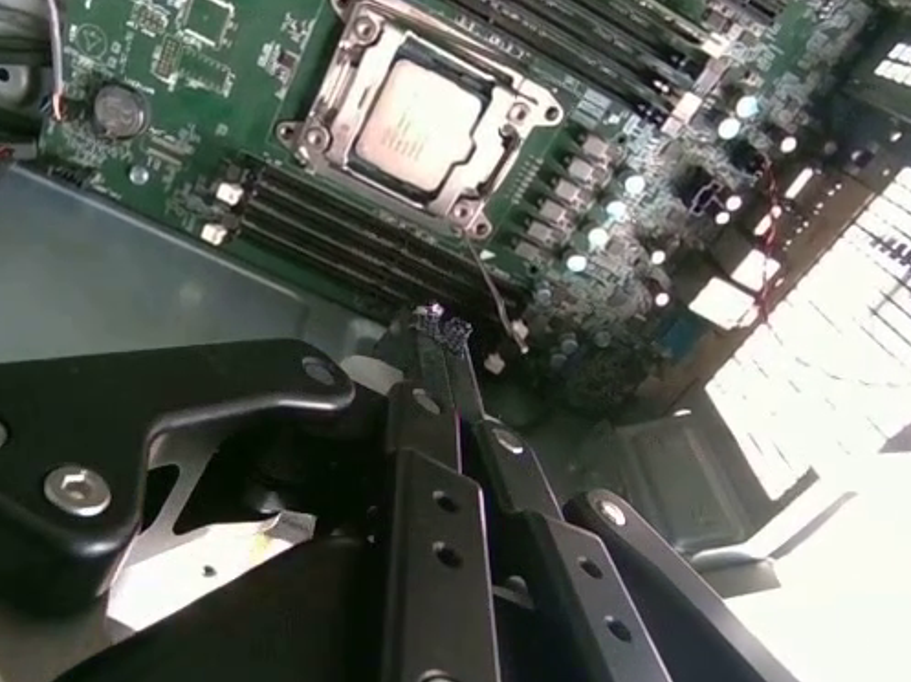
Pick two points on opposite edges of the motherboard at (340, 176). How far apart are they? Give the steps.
Real size ~ 29.6 cm
Endpoints: (77, 176), (772, 176)
Apparent size = 772 - 77 = 695 px
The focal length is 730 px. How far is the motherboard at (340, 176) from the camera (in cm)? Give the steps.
Depth = focal length * real size / apparent size = 730 * 29.6 / 695 = 31.1 cm
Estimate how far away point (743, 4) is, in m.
0.263
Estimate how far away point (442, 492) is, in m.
0.094
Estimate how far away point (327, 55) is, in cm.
28.7
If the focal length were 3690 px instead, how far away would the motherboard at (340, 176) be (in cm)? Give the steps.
Depth = focal length * real size / apparent size = 3690 * 29.6 / 695 = 157.2 cm
